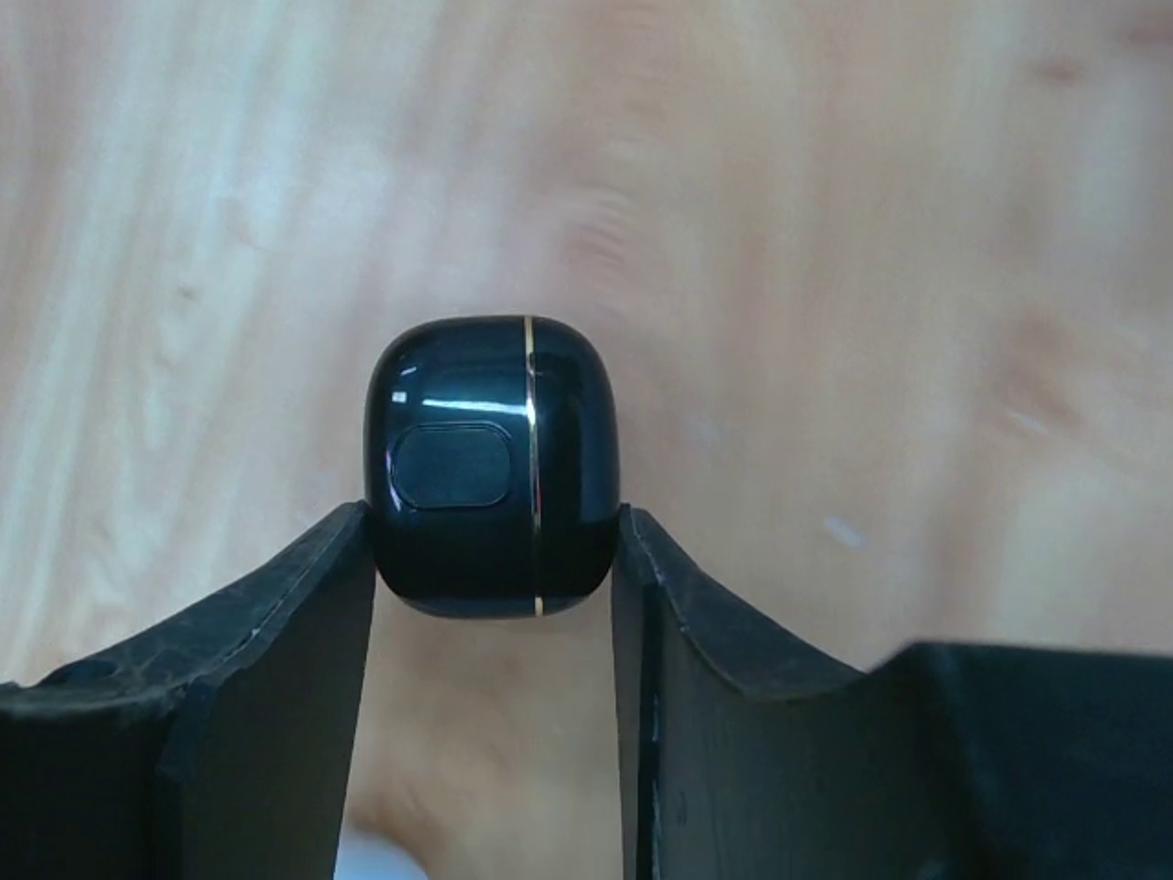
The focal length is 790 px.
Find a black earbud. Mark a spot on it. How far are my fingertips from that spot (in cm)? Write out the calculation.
Where the fingertips would meet: at (481, 531), depth: about 14.9 cm
Black earbud: at (490, 413), depth: about 13.2 cm
Ahead = object depth - fingertip depth = 13.2 - 14.9 = -1.7 cm
Right of the fingertips: about 0.2 cm
Down from the fingertips: about -2.2 cm
Total distance = sqrt(ahead^2 + right^2 + down^2) = sqrt((-1.7)^2 + 0.2^2 + (-2.2)^2) = 2.8 cm
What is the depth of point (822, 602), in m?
0.180
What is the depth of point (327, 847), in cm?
11.3
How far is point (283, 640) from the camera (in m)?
0.092
